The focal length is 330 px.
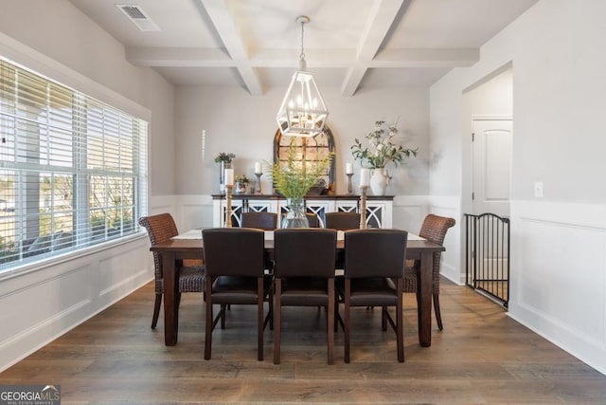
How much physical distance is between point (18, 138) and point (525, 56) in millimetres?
3927

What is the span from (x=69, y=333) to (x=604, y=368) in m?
3.74

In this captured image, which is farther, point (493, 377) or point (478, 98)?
point (478, 98)

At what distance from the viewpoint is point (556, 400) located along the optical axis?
1797 millimetres

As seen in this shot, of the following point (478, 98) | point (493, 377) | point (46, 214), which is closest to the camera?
point (493, 377)

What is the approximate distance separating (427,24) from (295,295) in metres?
2.62

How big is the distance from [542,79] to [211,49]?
10.1ft

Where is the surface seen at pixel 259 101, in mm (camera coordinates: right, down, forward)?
(-630, -1467, 4828)

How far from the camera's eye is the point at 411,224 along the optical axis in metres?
4.88

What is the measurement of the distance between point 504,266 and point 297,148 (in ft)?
10.1

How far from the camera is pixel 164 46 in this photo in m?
3.48

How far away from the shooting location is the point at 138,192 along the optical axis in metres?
3.89

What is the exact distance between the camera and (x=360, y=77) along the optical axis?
404 centimetres

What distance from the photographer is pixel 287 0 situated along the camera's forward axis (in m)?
2.65

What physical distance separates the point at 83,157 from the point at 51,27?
1015mm

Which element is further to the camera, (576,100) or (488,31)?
(488,31)

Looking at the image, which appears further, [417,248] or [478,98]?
[478,98]

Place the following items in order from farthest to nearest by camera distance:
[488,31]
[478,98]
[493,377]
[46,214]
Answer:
[478,98] > [488,31] > [46,214] > [493,377]

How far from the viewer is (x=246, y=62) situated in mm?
3582

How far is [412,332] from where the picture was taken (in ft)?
8.67

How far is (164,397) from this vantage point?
5.92 feet

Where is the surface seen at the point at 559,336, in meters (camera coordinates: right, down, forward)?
(1.88, 0.98, 2.42)

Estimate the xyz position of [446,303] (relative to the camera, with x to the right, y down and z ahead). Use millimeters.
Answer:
(1447, 1013, 3334)
